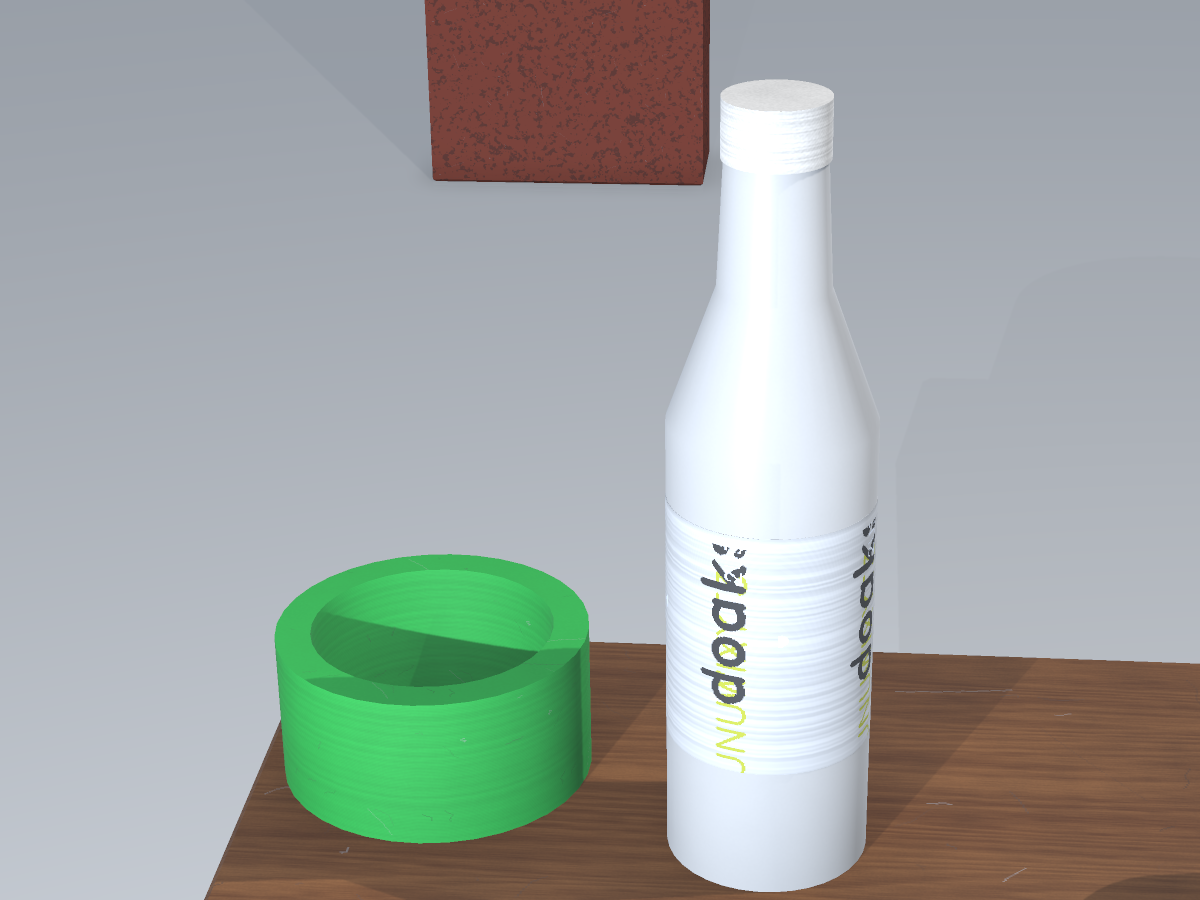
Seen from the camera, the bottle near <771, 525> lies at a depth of 2 ft.
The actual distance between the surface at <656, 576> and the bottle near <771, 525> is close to 6 ft.
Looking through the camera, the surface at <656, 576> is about 8 ft away.
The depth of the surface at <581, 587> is 8 ft.
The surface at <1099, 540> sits 8 ft from the camera.
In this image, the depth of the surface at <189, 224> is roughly 11 ft.
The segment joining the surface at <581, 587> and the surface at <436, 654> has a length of 5 ft.
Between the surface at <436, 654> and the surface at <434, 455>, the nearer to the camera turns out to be the surface at <436, 654>.
